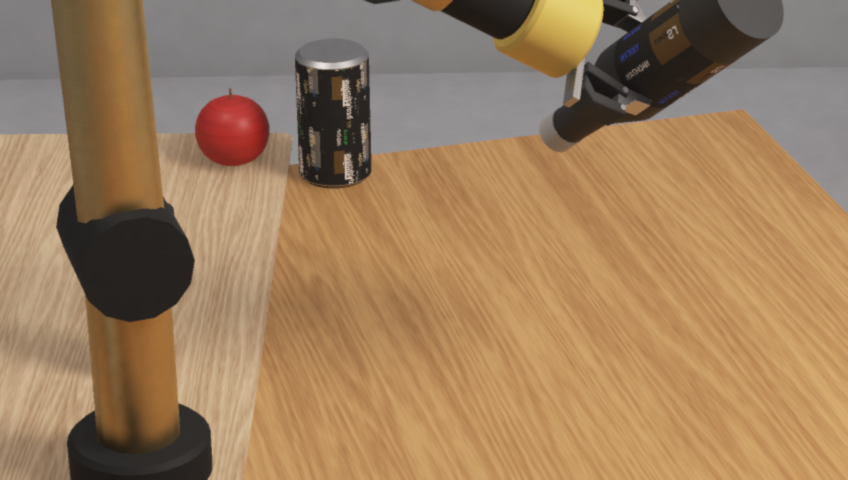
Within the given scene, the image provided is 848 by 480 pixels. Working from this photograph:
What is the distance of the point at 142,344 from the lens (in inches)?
63.52

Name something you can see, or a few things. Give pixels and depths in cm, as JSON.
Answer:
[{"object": "bottle", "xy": [671, 57], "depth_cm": 162.8}]

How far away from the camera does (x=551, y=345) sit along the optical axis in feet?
6.095

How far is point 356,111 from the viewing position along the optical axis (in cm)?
209.1

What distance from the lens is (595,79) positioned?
1.645 metres

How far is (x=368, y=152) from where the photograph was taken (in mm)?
2124

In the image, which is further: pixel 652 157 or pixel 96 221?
pixel 652 157

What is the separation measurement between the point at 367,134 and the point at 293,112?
2.265 metres

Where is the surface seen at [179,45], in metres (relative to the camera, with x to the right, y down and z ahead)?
(-0.467, -0.372, 4.495)

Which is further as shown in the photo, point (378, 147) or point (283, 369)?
point (378, 147)

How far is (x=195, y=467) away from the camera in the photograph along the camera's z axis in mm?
1656

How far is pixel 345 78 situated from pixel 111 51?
1.878ft

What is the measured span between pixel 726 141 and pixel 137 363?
2.552 feet

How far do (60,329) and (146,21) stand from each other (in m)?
2.642

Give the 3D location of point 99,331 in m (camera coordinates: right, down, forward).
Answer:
(-0.223, 0.063, 1.613)

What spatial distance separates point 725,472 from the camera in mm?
1688

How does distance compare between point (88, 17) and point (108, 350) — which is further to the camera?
point (108, 350)

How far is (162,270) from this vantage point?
1580 millimetres
